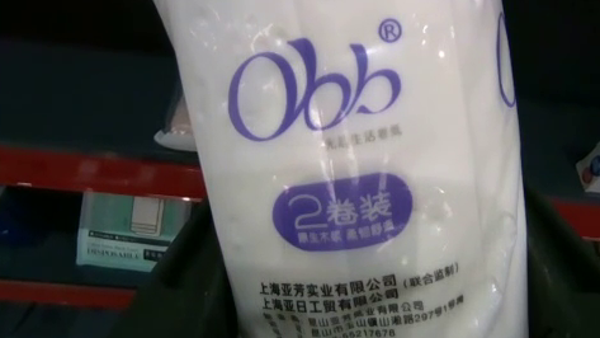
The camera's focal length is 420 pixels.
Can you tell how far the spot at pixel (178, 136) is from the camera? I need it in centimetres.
It's 37.7 centimetres away.

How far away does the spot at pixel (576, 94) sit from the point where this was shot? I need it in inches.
The camera is 18.5 inches from the spot at pixel (576, 94).

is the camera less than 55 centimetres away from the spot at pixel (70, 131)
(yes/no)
Yes.

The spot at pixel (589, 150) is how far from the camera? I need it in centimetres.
The spot at pixel (589, 150) sits about 42.2 centimetres away.

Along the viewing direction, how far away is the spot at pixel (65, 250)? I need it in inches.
Close to 30.2 inches.

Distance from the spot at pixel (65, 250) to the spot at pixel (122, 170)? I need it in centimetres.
It's about 47.2 centimetres.

